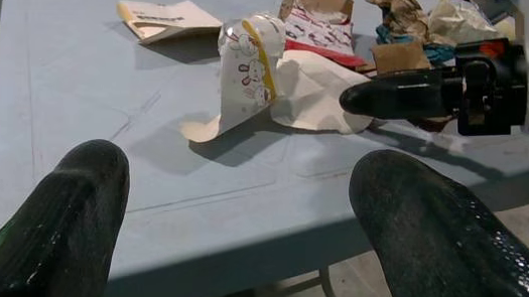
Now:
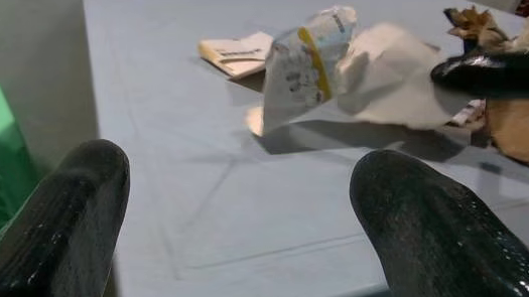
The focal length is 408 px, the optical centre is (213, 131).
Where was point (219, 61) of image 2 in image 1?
[133, 24]
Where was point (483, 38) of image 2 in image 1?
[395, 6]
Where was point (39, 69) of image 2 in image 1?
out of view
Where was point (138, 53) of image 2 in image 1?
[52, 17]
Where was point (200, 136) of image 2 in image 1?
[99, 97]
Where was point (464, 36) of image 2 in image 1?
[379, 4]
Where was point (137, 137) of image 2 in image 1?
[31, 98]
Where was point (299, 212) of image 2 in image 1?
[187, 170]
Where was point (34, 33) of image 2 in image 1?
out of view
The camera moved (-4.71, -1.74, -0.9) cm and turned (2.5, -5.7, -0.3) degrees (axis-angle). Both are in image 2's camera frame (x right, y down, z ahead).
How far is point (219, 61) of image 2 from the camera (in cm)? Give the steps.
Match in image 1: (133, 24)
Lens distortion: small
Corrected for the turn = (133, 24) rotated by (-2.5, 5.7, 0.3) degrees = (176, 44)
Parallax in x = 176 - 219 = -43 px
Pixels from centre = 176 - 213 = -37 px
Depth = (focal length * move right - pixels from centre * move ahead) / parallax = (408 * (-4.71) - (-37) * (-0.9)) / (-43) = (-1921.68 - 33.3) / (-43) = -1954.98 / (-43) = 45.5 cm
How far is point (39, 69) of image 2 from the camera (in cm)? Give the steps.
Match in image 1: out of view, so can't triangulate
Depth by eye: about 88.7 cm
